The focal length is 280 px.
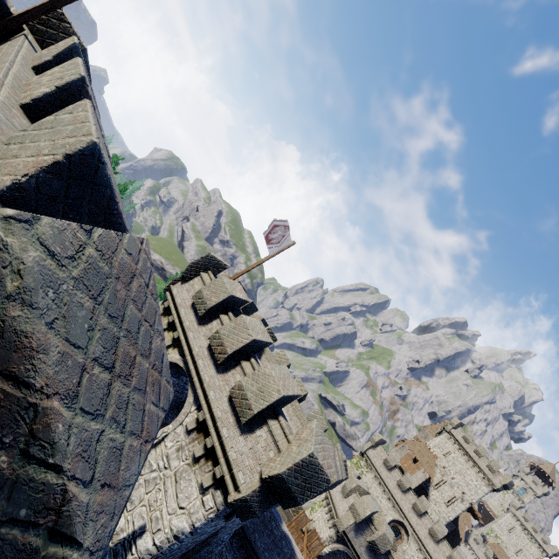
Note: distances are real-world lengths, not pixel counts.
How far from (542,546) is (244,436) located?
11473 centimetres

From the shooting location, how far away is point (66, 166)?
246 centimetres

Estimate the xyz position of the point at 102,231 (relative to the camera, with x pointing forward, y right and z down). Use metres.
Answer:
(1.42, -0.90, -0.25)

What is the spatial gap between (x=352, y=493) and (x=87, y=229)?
35091 millimetres

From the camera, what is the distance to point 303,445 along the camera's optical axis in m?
8.98

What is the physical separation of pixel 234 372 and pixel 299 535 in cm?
2314

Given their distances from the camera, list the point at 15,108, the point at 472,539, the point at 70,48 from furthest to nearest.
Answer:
the point at 472,539 → the point at 70,48 → the point at 15,108

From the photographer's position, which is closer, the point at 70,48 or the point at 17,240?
the point at 17,240

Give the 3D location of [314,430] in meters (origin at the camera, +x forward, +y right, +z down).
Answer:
(9.36, 1.16, 5.05)

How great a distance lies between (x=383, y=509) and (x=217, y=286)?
46.4m

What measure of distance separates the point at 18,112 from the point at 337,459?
1511 centimetres

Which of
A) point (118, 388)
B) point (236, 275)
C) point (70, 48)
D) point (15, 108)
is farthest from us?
point (236, 275)

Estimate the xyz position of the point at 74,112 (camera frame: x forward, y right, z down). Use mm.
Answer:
(3018, -2211, -1806)

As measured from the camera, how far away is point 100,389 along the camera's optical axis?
1.19 metres

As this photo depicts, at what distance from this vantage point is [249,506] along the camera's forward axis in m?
8.78

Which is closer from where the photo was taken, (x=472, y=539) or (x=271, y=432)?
(x=271, y=432)

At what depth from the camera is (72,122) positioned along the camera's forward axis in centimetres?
284

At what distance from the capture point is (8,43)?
6.05 m

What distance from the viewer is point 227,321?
41.3 ft

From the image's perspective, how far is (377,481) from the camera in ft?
139

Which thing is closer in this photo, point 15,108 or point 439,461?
point 15,108

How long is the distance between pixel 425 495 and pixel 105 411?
67.1m

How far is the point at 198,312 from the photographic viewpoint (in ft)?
42.4
